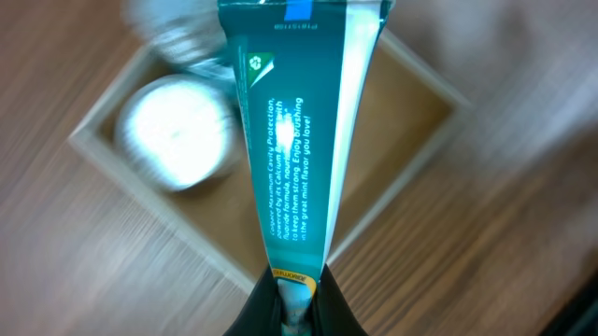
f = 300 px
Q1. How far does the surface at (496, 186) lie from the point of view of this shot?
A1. 293 mm.

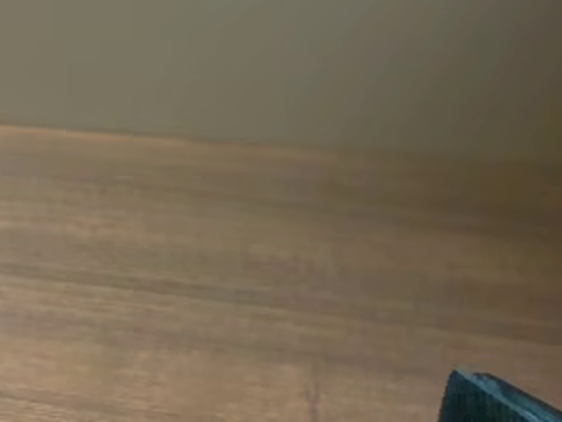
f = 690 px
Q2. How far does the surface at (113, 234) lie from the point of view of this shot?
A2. 474 mm.

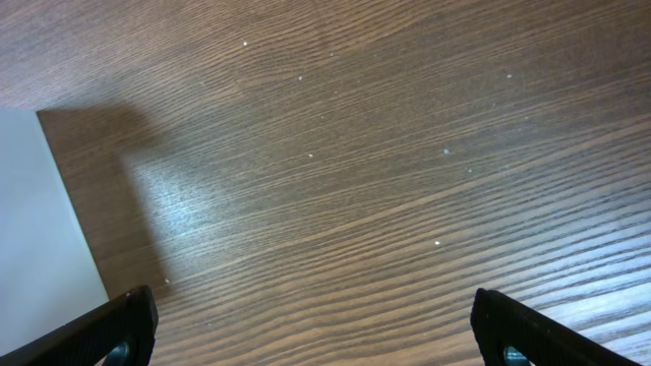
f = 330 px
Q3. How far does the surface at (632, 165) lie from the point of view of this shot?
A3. 225 mm.

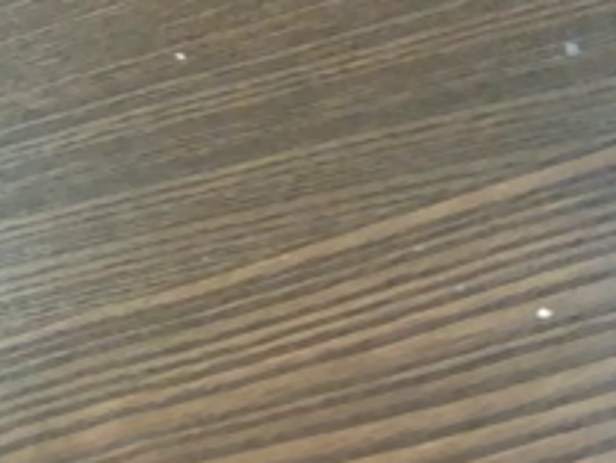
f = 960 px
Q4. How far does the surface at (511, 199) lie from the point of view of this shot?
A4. 253 mm.

